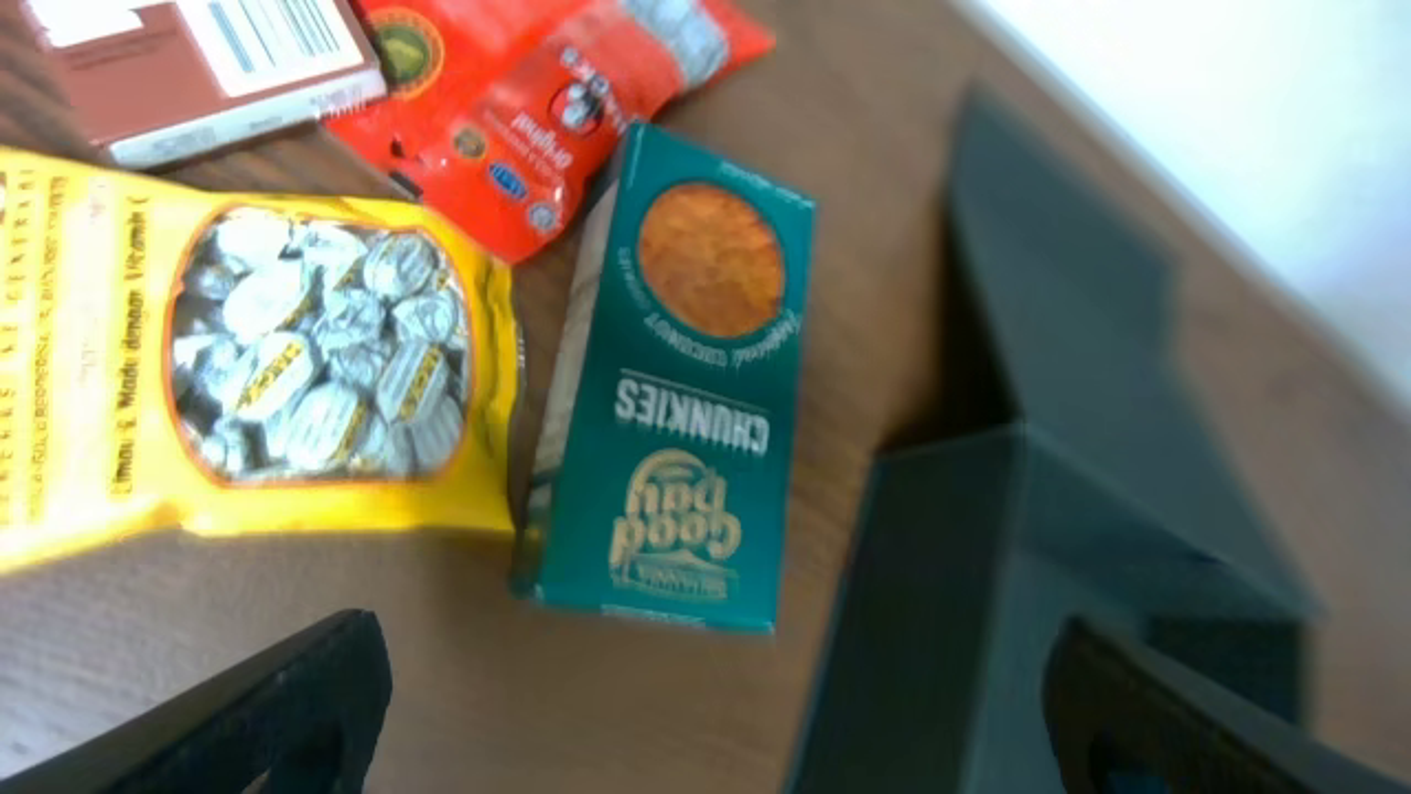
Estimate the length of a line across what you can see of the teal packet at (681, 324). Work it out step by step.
Actual size ≈ 16.0 cm
Edge pixels: (641, 617), (705, 151)
Size in the image = √((705 - 641)² + (617 - 151)²) = 470 px
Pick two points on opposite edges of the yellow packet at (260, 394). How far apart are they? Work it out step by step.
Actual size ≈ 9.3 cm
Edge pixels: (260, 197), (260, 532)
Size in the image = 532 - 197 = 335 px
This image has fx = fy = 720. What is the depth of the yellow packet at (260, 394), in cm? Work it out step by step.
Distance = focal length × actual size / size in the image = 720 × 9.3 / 335 = 20.0 cm
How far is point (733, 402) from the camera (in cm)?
24.0
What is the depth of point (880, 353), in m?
0.335
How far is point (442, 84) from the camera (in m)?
0.235
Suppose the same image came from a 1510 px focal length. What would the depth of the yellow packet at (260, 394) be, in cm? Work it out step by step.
Distance = focal length × actual size / size in the image = 1510 × 9.3 / 335 = 41.9 cm
